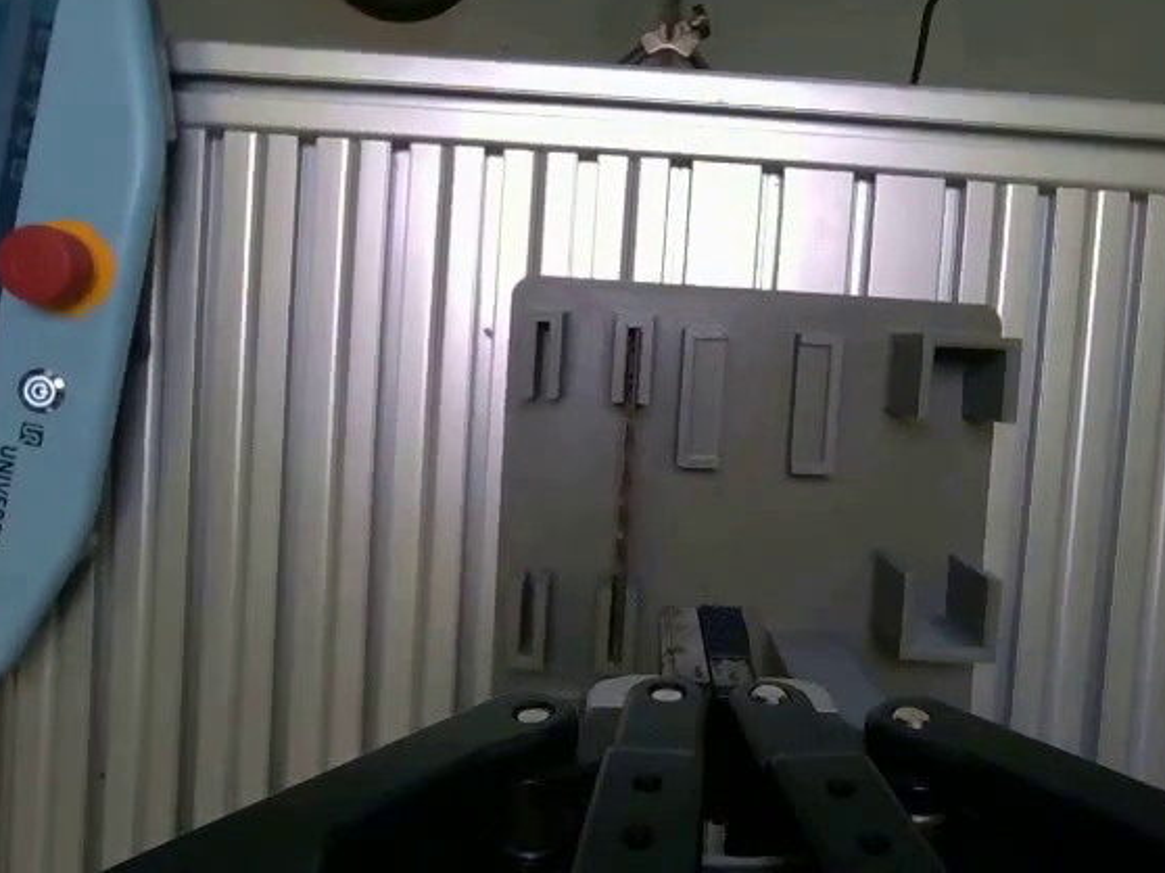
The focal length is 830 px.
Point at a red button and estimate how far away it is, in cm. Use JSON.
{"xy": [40, 262], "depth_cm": 29.7}
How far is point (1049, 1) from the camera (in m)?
1.141
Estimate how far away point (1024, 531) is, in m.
0.359
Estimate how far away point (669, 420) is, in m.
0.345
